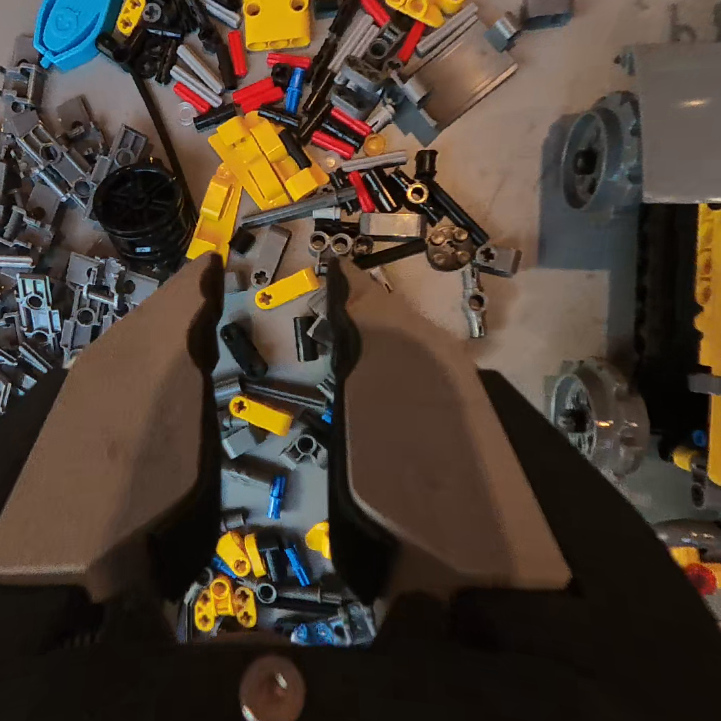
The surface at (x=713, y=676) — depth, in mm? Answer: 64 mm from the camera.
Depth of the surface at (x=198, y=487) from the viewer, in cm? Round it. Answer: Looks like 7 cm.
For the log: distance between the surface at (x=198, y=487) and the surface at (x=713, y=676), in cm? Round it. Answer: Looks like 6 cm.
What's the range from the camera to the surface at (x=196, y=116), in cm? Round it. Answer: 19 cm.
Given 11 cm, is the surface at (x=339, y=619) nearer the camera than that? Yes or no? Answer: No.
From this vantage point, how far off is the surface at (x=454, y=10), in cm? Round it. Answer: Roughly 19 cm from the viewpoint.
